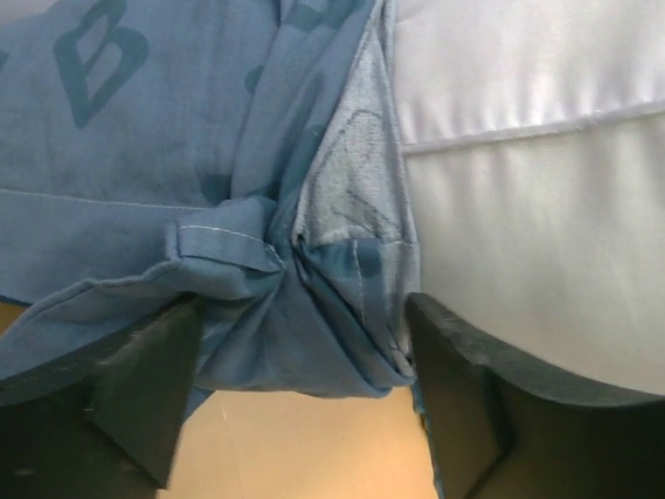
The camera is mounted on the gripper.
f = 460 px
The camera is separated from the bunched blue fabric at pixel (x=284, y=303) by 14.3 cm.
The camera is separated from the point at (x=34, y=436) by 6.1 cm.
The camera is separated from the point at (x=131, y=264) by 14.6 cm.
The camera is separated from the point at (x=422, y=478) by 55.5 cm.
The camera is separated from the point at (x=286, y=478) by 42.5 cm.
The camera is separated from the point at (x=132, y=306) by 12.9 cm.
